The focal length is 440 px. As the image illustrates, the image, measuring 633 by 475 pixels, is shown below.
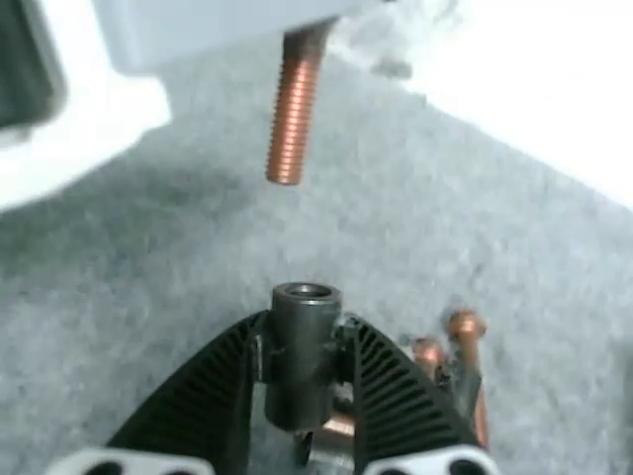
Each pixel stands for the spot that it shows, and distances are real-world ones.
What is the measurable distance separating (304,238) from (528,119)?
0.268 m

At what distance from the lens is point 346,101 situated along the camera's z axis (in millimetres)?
407

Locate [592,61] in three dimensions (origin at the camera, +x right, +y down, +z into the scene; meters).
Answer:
(0.214, -0.142, 0.360)

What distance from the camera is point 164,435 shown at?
0.255 feet

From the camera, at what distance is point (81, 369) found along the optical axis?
0.596 ft

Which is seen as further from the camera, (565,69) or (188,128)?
(565,69)

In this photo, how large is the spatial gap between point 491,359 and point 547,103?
267 mm

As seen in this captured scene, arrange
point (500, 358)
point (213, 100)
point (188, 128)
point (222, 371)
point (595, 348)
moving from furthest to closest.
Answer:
point (213, 100) > point (188, 128) > point (595, 348) > point (500, 358) > point (222, 371)

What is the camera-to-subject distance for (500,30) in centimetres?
39.2

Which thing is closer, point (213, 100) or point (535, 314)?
point (535, 314)

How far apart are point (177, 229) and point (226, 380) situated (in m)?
0.170

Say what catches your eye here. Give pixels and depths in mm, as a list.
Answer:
- dark sleeve (303, 361): 112 mm

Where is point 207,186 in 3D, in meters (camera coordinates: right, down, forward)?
(-0.076, -0.032, 0.280)

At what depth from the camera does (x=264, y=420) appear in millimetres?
183

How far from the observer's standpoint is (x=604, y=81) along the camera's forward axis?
361 millimetres

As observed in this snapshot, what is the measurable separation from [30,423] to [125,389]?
33 mm

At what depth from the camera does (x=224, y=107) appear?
0.353 metres

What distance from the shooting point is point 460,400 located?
188 millimetres
